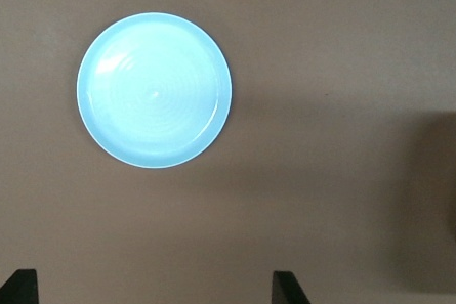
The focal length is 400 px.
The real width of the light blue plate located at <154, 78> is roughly 18.5 centimetres.
